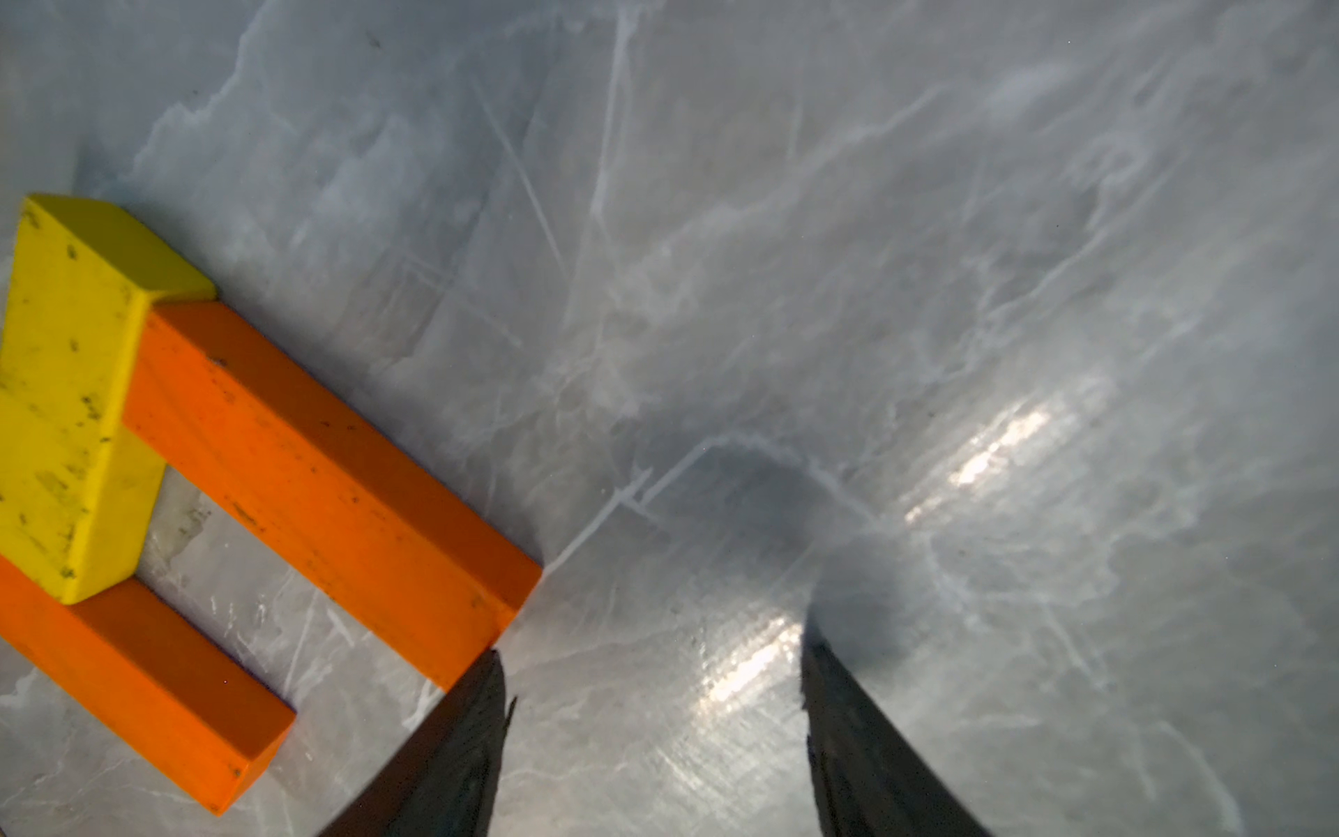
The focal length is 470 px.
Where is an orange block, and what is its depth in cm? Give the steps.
Pixel: (258, 434)
Edge pixels: (142, 338), (498, 634)
Span in the image = sqrt((498 - 142)^2 + (634 - 338)^2) = 463 px
Real span: about 9.0 cm
Distance = focal length * real span / span in the image = 470 * 9.0 / 463 = 9.1 cm
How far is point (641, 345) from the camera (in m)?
0.087
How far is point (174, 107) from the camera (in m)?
0.094
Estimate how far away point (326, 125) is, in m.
0.089
